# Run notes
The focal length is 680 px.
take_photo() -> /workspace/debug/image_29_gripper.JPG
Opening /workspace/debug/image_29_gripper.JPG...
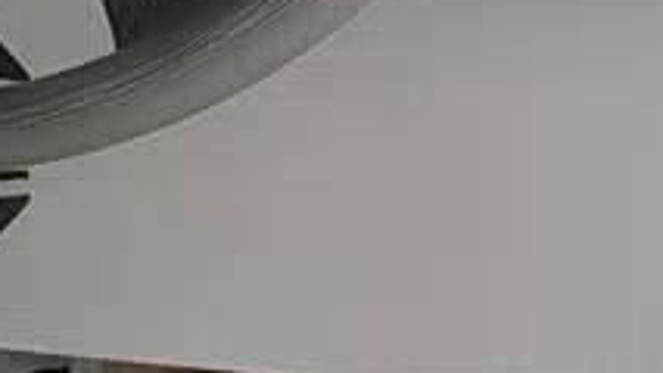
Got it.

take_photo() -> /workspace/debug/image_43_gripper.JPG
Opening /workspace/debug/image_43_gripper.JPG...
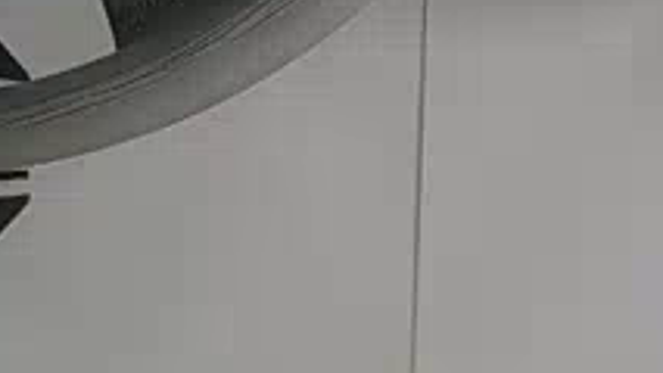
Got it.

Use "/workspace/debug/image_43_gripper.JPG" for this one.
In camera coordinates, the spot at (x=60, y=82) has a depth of 11 cm.
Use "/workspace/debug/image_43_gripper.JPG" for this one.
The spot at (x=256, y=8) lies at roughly 11 cm from the camera.
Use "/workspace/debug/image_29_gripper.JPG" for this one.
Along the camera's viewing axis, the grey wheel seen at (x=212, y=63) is 11 cm out.
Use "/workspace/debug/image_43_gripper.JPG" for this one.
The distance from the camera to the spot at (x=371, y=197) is 35 cm.
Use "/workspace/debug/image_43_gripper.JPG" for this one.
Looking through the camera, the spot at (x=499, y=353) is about 35 cm away.
